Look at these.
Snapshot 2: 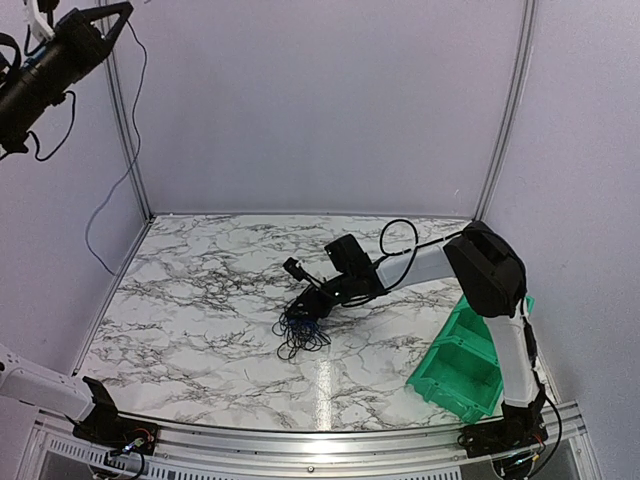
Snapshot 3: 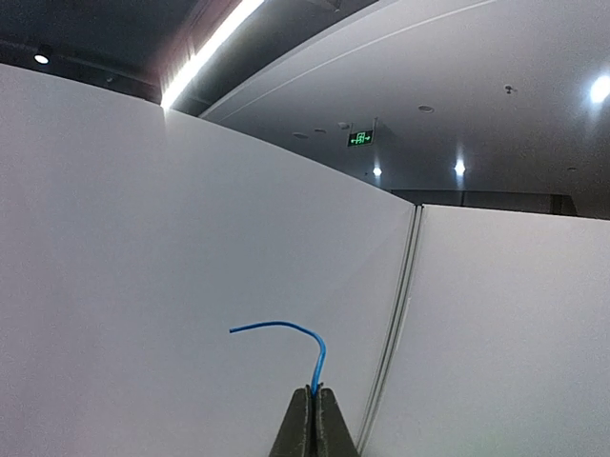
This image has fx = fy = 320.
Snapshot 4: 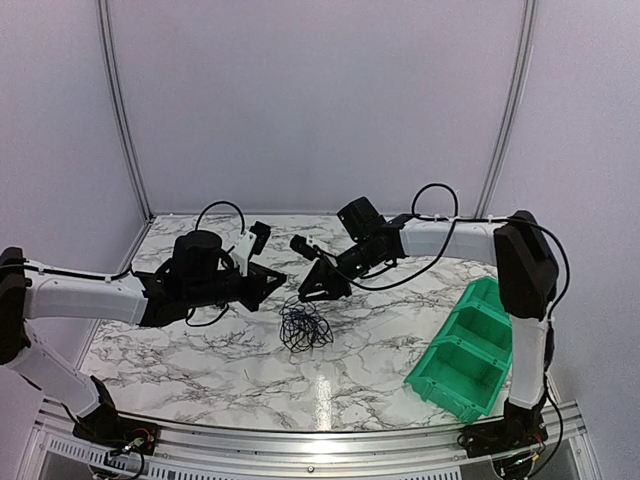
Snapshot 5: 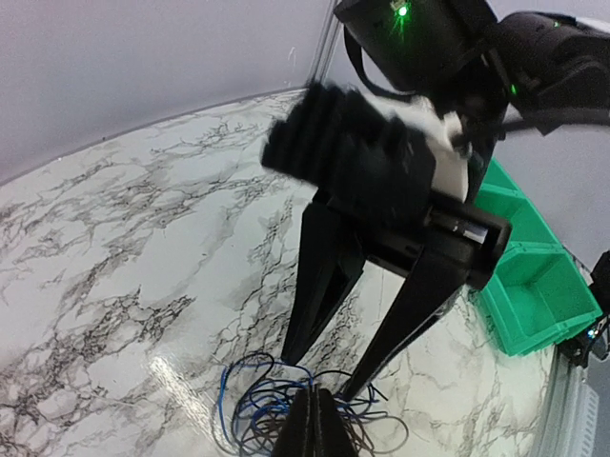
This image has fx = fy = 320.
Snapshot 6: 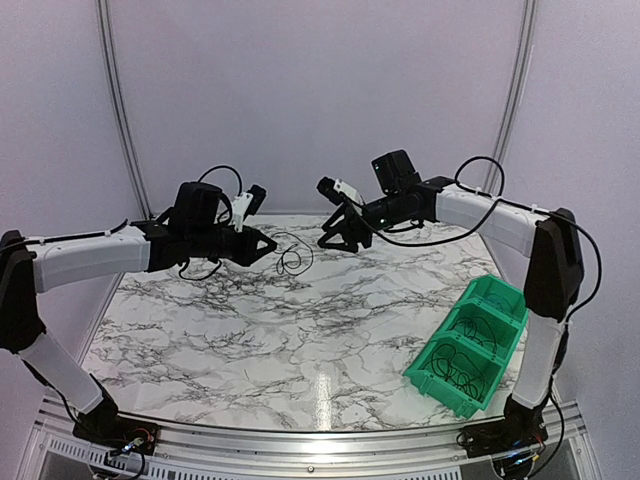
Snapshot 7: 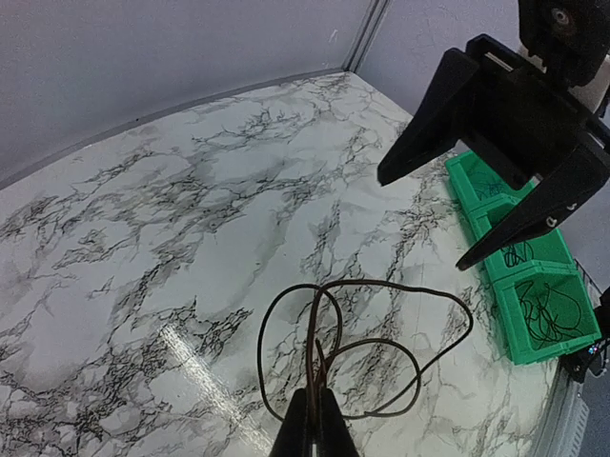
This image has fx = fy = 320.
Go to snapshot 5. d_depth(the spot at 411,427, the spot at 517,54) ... 0.4 feet.
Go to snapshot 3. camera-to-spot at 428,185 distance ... 12.6 feet.
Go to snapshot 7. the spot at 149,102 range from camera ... 1.4 feet.
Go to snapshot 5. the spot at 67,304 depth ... 0.8 feet.
